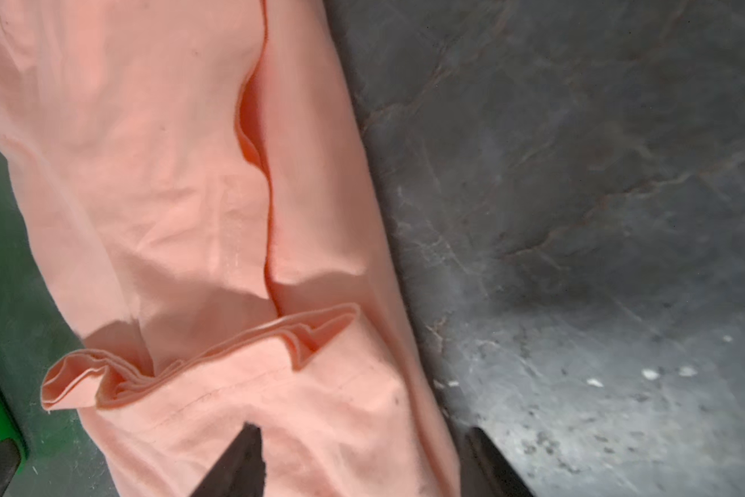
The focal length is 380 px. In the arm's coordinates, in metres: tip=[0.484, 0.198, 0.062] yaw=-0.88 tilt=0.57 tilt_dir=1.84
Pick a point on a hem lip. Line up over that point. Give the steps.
Hem lip: pixel (195, 362)
Spot straight below the gripper: (411, 370)
Gap right in the image ≈ -0.081 m
Gap up in the image ≈ -0.011 m, ignoring height (the point only appears above the landing spot because of the viewpoint)
Image right, in the arm's axes = (cos(yaw), sin(yaw)) = (cos(-0.88), sin(-0.88)) = (0.637, -0.771)
Image up, in the arm's axes = (-sin(yaw), cos(yaw)) = (0.771, 0.637)
Move = gap right * image right + gap up * image up = -0.081 * (0.637, -0.771) + (-0.011) * (0.771, 0.637) = (-0.060, 0.055) m
Target = tip + move = (0.484, 0.198) + (-0.060, 0.055) = (0.424, 0.253) m
Distance to move = sqrt((-0.060)^2 + 0.055^2) = 0.081 m
Lined up already (within 0.02 m)? 0.081 >= 0.02, so no
